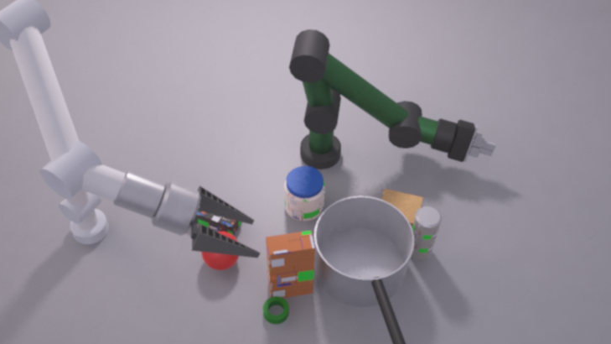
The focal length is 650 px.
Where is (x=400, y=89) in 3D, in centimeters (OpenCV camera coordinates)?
(25.4, -22.1, 173.3)

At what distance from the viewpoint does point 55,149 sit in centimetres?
91.1

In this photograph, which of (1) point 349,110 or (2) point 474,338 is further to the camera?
(1) point 349,110

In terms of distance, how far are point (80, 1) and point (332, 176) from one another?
3.281 ft

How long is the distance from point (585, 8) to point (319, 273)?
1265 mm

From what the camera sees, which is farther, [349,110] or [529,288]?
[349,110]

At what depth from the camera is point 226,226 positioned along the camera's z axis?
140.3cm

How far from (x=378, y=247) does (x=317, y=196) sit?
0.569 ft

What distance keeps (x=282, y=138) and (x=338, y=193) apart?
0.217 metres

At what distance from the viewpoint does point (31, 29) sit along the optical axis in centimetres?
94.8

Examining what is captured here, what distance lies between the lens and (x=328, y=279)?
4.250 ft

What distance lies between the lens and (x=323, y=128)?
1.450 metres

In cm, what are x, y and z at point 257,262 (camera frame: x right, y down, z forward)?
(-10.2, 19.3, 138.9)

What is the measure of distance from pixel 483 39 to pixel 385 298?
0.980 meters

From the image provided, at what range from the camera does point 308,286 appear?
131.6cm

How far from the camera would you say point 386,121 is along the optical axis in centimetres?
145.6

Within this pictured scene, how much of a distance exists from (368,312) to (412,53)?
82.2 cm

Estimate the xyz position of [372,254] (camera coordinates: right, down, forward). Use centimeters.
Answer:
(14.5, 17.8, 140.0)

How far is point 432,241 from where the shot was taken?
52.80 inches

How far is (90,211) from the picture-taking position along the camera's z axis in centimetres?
135.2
